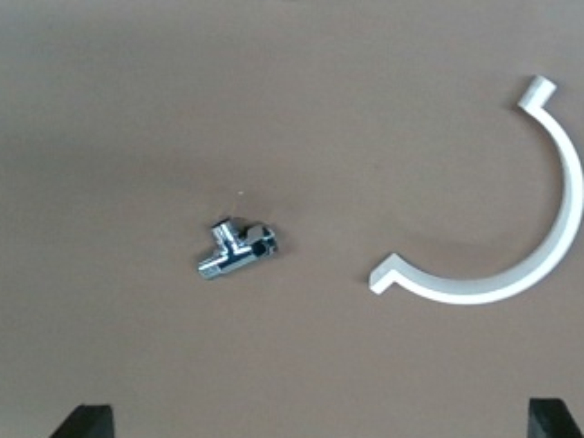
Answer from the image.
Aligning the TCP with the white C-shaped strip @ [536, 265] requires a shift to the right.
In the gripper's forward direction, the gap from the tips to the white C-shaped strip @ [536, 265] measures 35 cm.
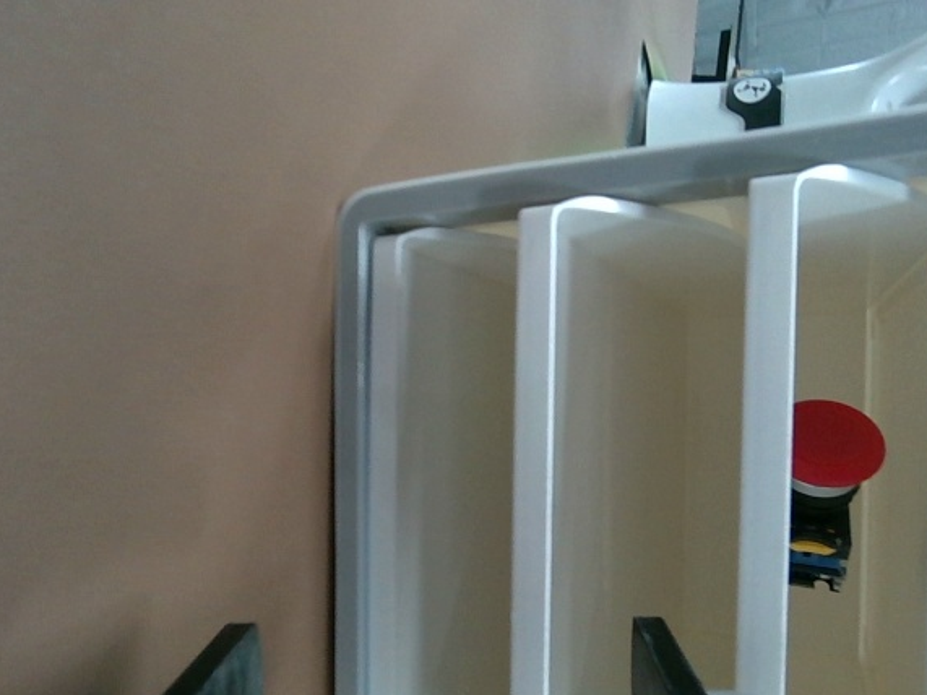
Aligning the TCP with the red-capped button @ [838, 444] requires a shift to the right.
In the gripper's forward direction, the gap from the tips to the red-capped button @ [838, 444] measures 6 cm.
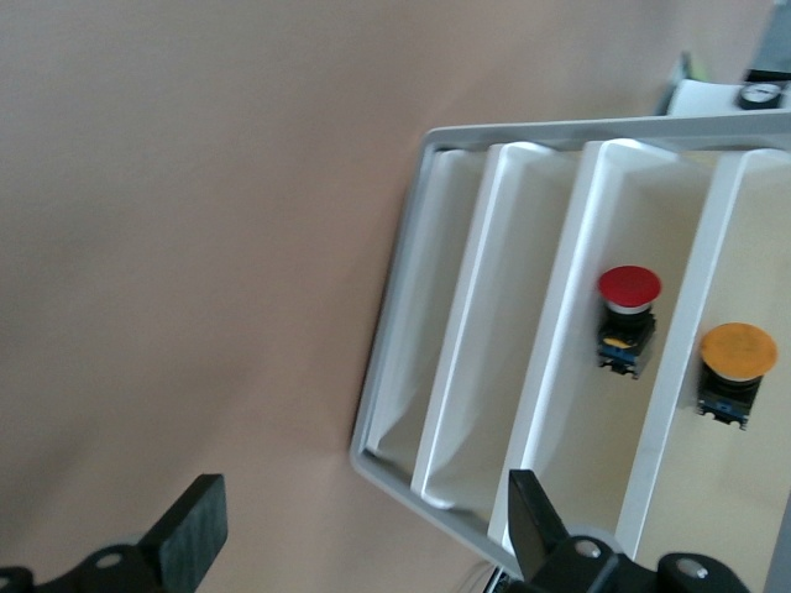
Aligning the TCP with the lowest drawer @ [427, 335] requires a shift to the right.
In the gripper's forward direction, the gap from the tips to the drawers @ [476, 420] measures 18 cm.
